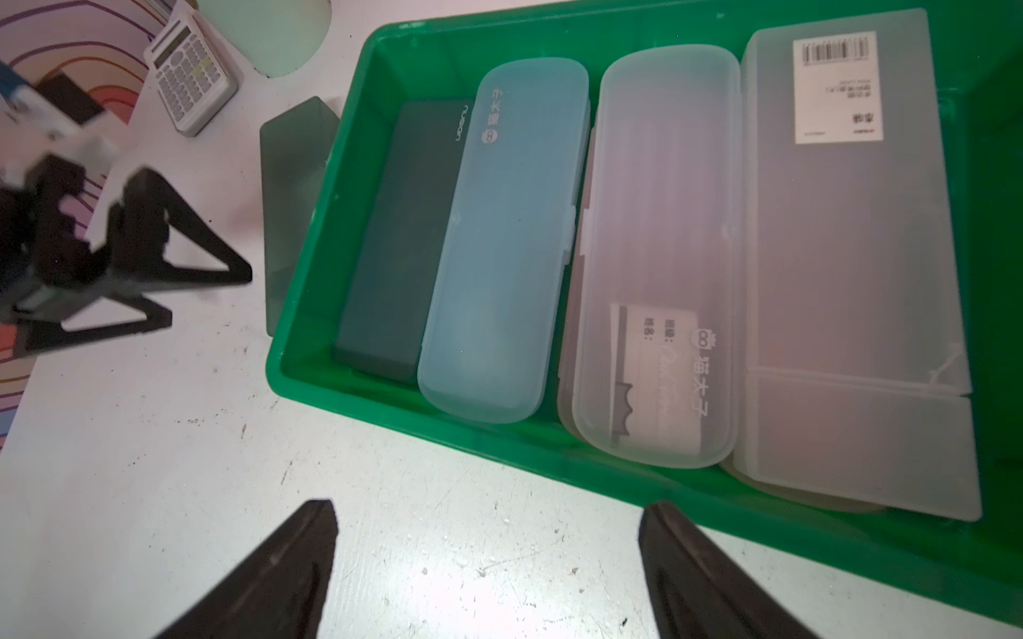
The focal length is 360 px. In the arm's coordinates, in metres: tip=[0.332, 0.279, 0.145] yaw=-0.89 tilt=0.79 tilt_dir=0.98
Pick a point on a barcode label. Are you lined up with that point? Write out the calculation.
Barcode label: at (839, 49)
Going straight down, the gripper lands at: (552, 480)
Gap right in the picture: about 0.156 m
Gap up in the picture: about 0.197 m
Picture right, in the arm's axes = (cos(yaw), sin(yaw)) = (cos(-0.89), sin(-0.89)) = (0.629, -0.777)
Picture up, in the arm's axes = (-sin(yaw), cos(yaw)) = (0.777, 0.629)
Move = gap right * picture right + gap up * picture up = 0.156 * (0.629, -0.777) + 0.197 * (0.777, 0.629) = (0.251, 0.003) m
Goal = tip + move = (0.332, 0.279) + (0.251, 0.003) = (0.583, 0.282) m
Distance to move = sqrt(0.251^2 + 0.003^2) = 0.251 m
Lined up (within 0.02 m)? 0.251 >= 0.02, so no
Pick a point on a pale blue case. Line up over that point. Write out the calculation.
Pale blue case: at (506, 251)
Going straight down, the gripper lands at: (552, 480)
Gap right in the picture: about -0.024 m
Gap up in the picture: about 0.121 m
Picture right, in the arm's axes = (cos(yaw), sin(yaw)) = (cos(-0.89), sin(-0.89)) = (0.629, -0.777)
Picture up, in the arm's axes = (-sin(yaw), cos(yaw)) = (0.777, 0.629)
Move = gap right * picture right + gap up * picture up = -0.024 * (0.629, -0.777) + 0.121 * (0.777, 0.629) = (0.079, 0.095) m
Goal = tip + move = (0.332, 0.279) + (0.079, 0.095) = (0.411, 0.374) m
Distance to move = sqrt(0.079^2 + 0.095^2) = 0.124 m
Lined up before moving (within 0.02 m)? 0.124 >= 0.02, so no
